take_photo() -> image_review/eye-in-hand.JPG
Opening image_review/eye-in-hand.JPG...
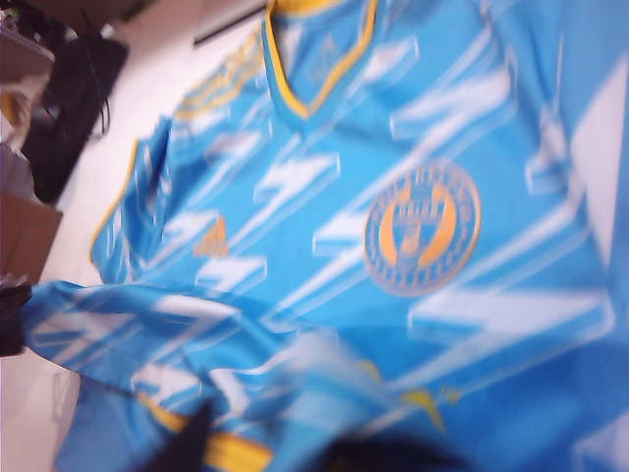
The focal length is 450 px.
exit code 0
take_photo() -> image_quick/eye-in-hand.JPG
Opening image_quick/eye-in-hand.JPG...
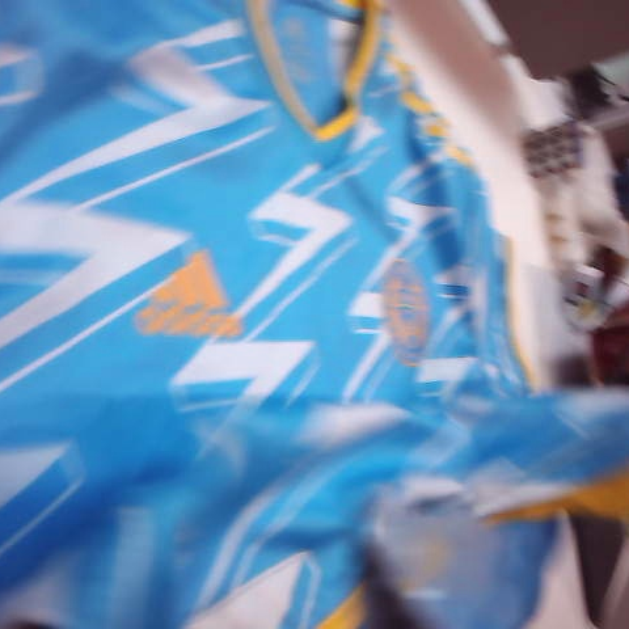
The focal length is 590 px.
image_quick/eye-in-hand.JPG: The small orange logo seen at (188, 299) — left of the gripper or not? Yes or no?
Yes.
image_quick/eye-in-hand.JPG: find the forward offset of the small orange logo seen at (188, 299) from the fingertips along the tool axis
Estimated 0.137 meters.
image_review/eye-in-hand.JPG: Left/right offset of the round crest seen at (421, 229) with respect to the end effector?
Best guess: 0.061 meters to the right.
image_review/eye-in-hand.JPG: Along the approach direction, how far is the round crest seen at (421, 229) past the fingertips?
Estimated 0.146 meters.
